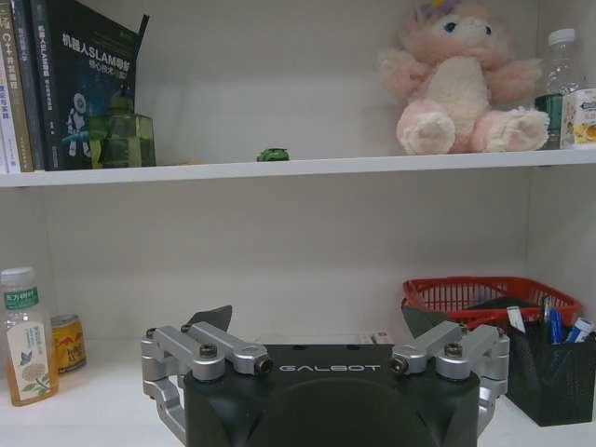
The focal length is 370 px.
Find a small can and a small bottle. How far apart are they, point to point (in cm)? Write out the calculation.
Small can: at (67, 328), depth: about 63.0 cm
Small bottle: at (32, 367), depth: about 54.9 cm
Gap across the image: about 3.7 cm
Depth gap = 63.0 - 54.9 = 8.1 cm
Distance = sqrt(gap across the image^2 + depth gap^2) = sqrt(3.7^2 + 8.1^2) = 8.9 cm
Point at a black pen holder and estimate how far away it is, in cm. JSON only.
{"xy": [551, 376], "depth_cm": 45.7}
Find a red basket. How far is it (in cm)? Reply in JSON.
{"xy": [450, 295], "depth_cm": 71.9}
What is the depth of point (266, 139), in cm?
70.3
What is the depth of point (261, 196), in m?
0.720
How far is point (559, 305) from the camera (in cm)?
60.6
